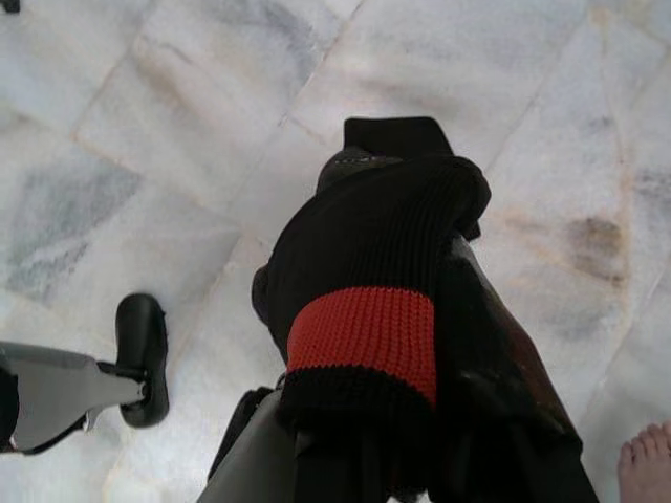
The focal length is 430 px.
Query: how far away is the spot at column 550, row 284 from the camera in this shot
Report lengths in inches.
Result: 27.0
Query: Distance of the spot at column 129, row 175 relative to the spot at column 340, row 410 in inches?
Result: 26.7
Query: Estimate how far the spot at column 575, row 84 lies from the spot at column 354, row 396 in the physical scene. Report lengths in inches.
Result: 31.4
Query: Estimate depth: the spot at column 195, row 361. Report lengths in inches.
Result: 25.5
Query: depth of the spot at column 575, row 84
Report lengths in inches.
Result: 27.9
